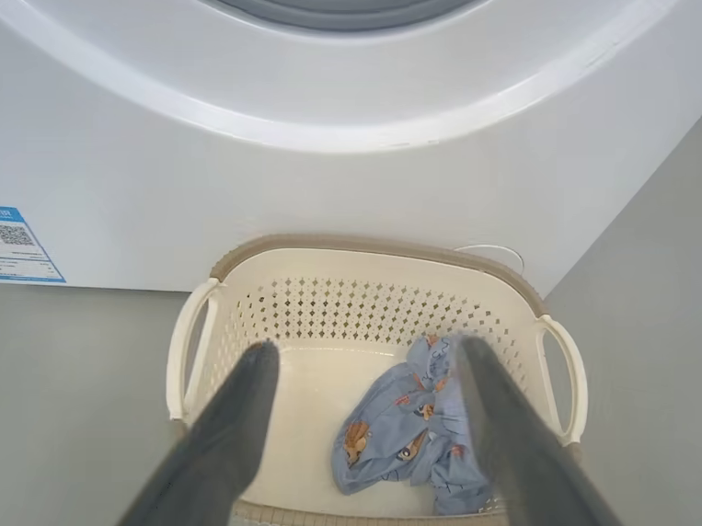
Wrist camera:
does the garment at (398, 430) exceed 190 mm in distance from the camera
yes
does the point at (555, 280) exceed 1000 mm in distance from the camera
no
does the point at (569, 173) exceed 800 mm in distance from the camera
no
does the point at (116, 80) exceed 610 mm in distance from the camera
no
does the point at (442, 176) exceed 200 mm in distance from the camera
yes
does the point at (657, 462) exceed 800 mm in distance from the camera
no
